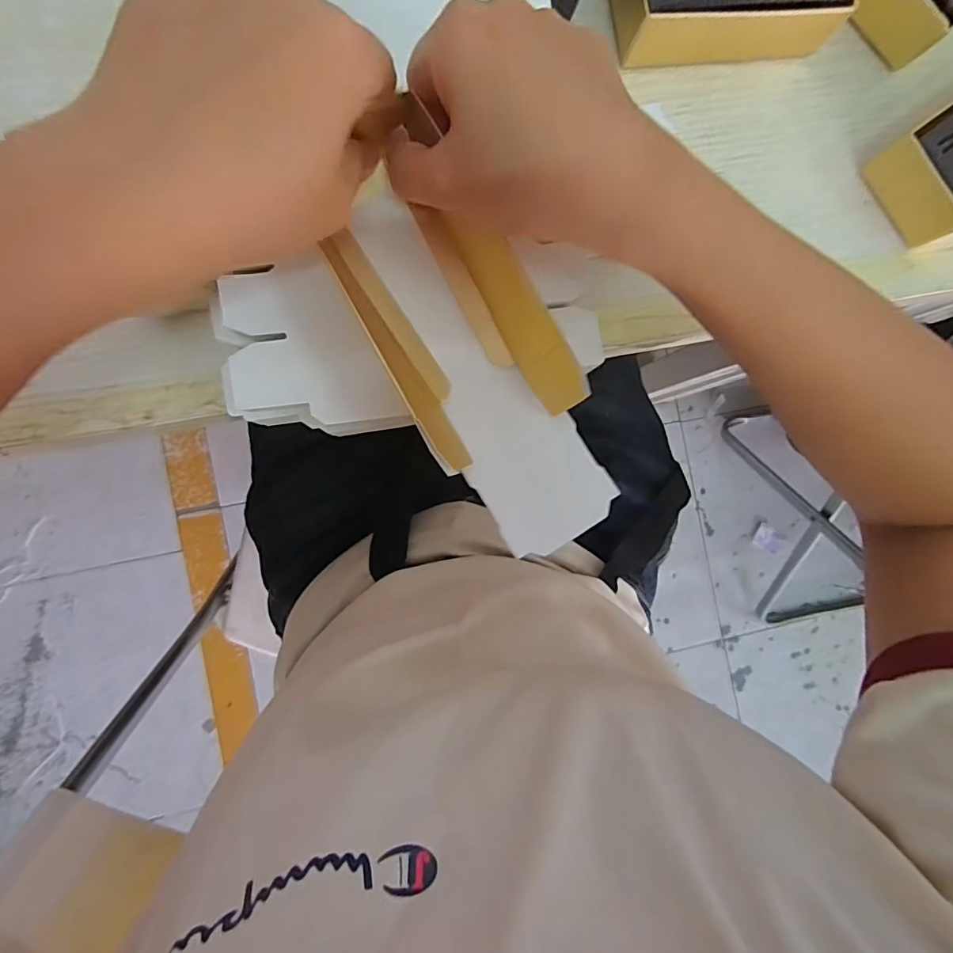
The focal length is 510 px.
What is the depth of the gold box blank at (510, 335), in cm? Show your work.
Endpoints: (410, 205), (589, 528)
Actual span ≈ 14.9 cm
Apparent span = √((589 - 410)² + (528 - 205)²) = 369 px
Depth = focal length × actual span / apparent span = 510 × 14.9 / 369 = 20.6 cm
